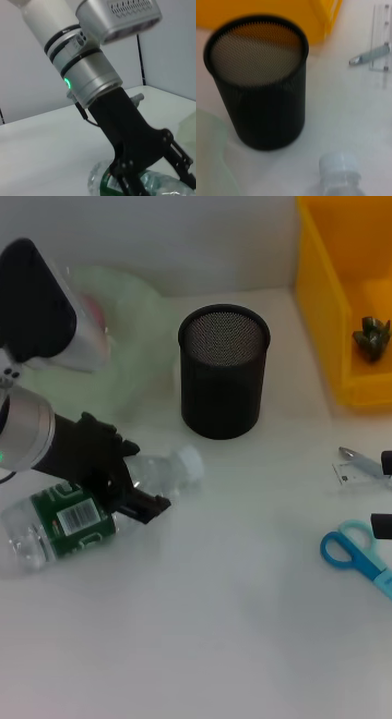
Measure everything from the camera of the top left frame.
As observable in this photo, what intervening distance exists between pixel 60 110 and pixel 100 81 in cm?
55.5

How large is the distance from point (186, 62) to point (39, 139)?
14.69 inches

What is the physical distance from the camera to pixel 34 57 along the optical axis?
0.91 metres

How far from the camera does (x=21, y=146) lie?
724 mm

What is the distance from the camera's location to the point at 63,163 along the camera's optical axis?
61.4 cm

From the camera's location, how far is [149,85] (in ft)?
3.22

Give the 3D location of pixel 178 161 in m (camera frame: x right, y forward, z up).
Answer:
(0.091, 0.379, -0.072)

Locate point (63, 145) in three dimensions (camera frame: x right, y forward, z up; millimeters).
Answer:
(-70, 692, -95)

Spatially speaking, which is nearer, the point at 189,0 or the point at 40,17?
the point at 40,17

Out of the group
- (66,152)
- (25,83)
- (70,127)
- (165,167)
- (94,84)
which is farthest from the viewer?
(25,83)

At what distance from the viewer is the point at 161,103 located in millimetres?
824

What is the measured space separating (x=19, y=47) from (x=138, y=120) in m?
0.60

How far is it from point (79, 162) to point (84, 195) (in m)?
0.11

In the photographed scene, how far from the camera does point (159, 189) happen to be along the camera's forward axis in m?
0.38

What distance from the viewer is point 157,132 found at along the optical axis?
36.4 centimetres

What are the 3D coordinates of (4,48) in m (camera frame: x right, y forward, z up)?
(-0.231, 0.878, 0.122)

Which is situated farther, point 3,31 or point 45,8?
point 3,31

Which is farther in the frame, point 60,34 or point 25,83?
point 25,83

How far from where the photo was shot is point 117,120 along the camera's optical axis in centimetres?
35.6

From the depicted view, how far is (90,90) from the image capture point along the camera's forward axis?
36.7 cm

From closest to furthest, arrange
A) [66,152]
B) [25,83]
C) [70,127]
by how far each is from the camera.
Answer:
[66,152]
[70,127]
[25,83]

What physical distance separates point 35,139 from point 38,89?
21.4cm

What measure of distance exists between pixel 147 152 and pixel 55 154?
335 millimetres
